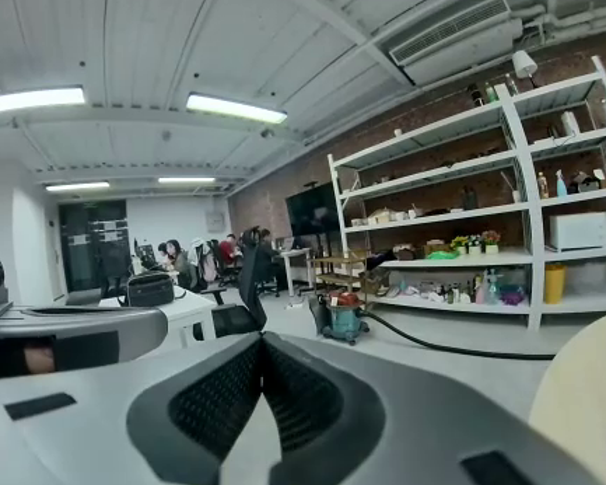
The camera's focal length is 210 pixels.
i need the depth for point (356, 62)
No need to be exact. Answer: 198 cm
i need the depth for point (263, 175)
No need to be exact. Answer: 464 cm
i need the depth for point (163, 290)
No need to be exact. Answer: 96 cm
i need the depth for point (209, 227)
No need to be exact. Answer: 544 cm
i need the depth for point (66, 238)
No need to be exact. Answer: 297 cm
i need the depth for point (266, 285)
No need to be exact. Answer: 394 cm
